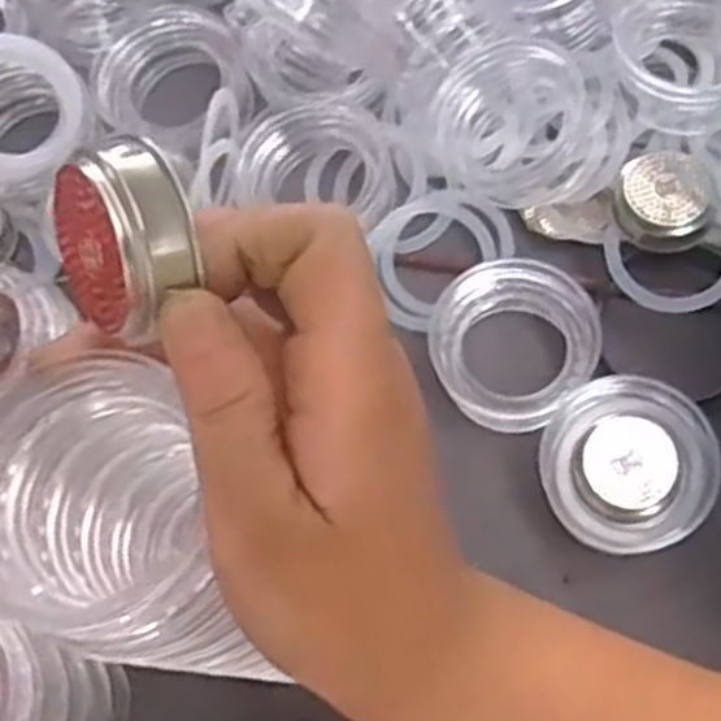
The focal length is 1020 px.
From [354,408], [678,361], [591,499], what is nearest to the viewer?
[354,408]

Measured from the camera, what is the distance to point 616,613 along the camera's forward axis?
0.393 m

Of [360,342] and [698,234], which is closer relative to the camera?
[360,342]

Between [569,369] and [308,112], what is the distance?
6.45 inches

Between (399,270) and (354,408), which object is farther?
(399,270)

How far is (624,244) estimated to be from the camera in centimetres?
42.2

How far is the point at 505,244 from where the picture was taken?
449mm

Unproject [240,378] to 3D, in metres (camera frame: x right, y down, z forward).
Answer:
(-0.024, 0.004, 0.212)

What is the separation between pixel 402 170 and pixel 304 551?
11.60 inches

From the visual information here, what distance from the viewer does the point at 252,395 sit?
211mm

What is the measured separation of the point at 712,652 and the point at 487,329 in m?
0.162

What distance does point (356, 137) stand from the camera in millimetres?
458

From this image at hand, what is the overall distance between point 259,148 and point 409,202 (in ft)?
0.228

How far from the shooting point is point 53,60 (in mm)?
479

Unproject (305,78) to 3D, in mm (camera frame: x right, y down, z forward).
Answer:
(-23, -128, 474)

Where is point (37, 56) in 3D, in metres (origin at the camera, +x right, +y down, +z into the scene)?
(-0.141, -0.134, 0.478)

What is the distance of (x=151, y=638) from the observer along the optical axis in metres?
0.251

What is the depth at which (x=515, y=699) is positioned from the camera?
22.0 centimetres

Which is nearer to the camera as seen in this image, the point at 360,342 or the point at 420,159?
the point at 360,342

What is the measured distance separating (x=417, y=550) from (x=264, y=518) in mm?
33

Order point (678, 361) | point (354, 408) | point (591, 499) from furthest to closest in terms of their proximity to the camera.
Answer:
point (678, 361) → point (591, 499) → point (354, 408)

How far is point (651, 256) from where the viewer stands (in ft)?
1.395
